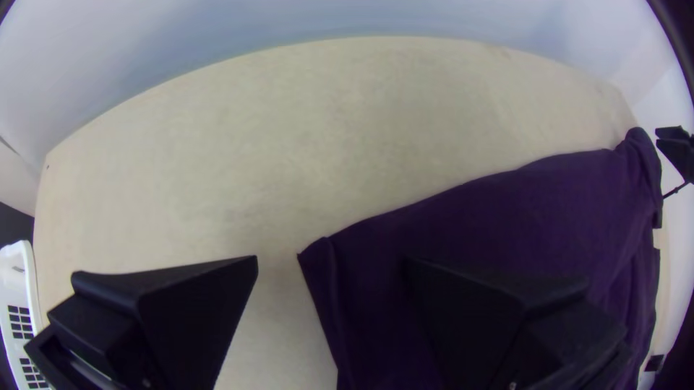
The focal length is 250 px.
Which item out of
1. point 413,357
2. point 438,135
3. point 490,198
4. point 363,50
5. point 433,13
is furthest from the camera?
point 433,13

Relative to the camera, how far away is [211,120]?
162 millimetres

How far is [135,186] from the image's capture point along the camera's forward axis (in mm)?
147

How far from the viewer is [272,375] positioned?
112 mm

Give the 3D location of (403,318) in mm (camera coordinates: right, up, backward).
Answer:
(39, -62, -117)

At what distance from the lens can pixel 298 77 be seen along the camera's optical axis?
173 mm

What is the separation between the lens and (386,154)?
0.15 metres

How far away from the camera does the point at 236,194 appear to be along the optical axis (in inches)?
5.69

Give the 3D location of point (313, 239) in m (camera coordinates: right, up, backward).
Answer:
(-0.009, -0.022, -0.136)

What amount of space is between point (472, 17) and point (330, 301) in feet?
1.46

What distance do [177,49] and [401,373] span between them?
409 mm

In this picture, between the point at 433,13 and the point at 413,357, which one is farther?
the point at 433,13

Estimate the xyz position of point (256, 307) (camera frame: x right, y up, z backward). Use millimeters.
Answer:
(-40, -59, -124)

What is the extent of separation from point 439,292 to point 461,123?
137 millimetres

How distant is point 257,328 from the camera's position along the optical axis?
121 millimetres

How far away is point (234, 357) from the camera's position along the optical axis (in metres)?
0.11

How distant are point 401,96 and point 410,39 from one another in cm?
8.4

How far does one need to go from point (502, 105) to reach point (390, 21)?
22.0 cm

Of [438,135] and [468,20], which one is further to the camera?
[468,20]

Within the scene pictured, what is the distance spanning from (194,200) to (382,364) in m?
0.15

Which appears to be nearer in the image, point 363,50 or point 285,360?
point 285,360

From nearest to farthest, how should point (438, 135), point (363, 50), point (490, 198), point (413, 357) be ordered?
point (413, 357) < point (490, 198) < point (438, 135) < point (363, 50)

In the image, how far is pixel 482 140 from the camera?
0.16m
